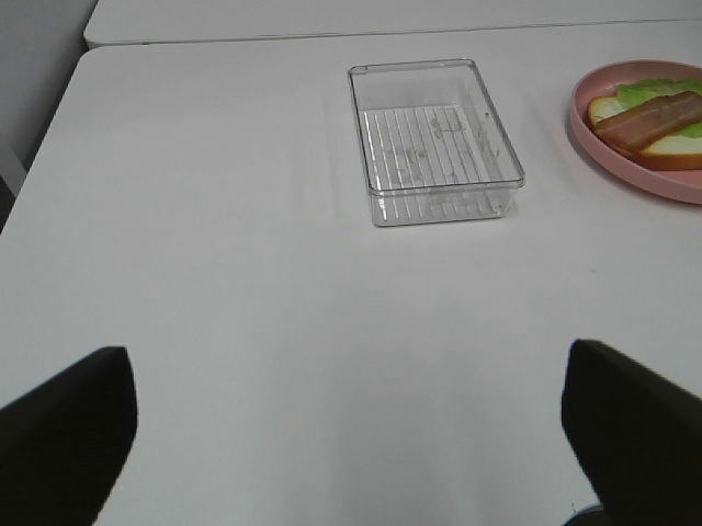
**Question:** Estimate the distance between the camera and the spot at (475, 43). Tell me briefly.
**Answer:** 67.9 centimetres from the camera.

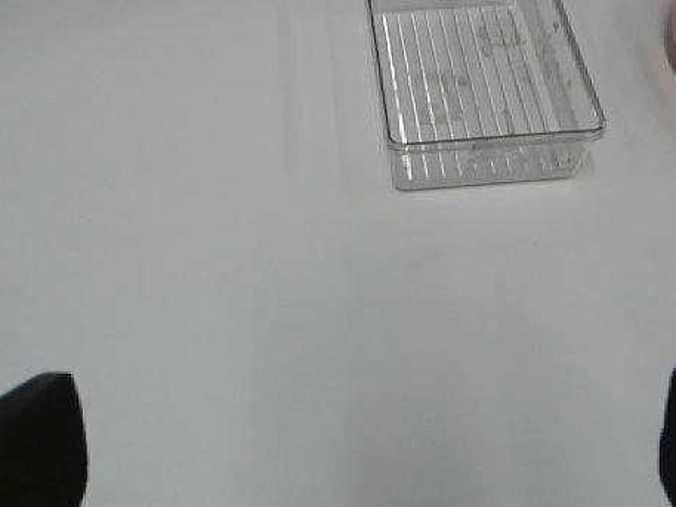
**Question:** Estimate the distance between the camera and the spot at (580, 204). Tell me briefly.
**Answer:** 45.2 centimetres from the camera.

